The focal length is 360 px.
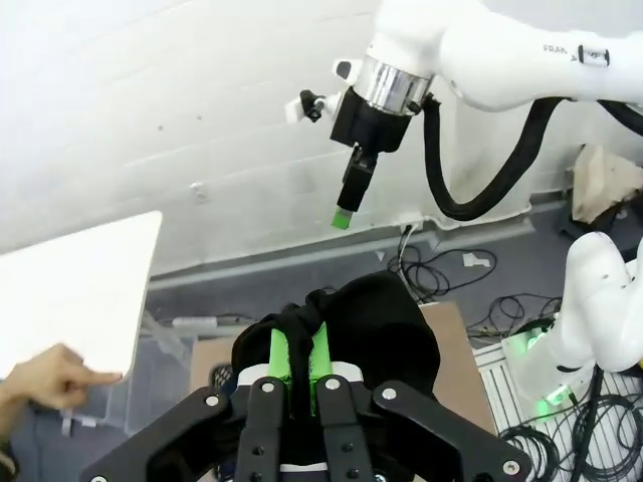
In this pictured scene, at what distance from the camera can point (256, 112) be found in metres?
1.41

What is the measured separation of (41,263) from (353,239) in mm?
1545

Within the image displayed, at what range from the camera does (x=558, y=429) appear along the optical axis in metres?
0.63

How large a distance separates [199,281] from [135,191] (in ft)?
2.27

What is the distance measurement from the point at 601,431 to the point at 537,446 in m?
0.19

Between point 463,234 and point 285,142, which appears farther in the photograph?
point 463,234

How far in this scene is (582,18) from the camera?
1.07 meters

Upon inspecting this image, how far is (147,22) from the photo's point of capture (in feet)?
3.45

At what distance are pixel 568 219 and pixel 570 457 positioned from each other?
1.61m

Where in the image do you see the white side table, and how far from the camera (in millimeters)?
(79, 292), 948 millimeters

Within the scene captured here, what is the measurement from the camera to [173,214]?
1.76 metres

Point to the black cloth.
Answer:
[372,320]

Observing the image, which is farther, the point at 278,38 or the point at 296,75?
the point at 296,75

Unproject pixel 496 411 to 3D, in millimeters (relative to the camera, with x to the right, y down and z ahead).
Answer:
(400, 383, 704)

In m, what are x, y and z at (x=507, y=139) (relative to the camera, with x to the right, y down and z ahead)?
(0.880, -0.494, 1.521)

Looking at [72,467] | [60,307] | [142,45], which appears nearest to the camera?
[60,307]

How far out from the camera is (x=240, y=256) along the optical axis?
204.4cm

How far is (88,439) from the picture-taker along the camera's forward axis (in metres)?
1.48

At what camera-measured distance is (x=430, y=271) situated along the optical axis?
186.3cm
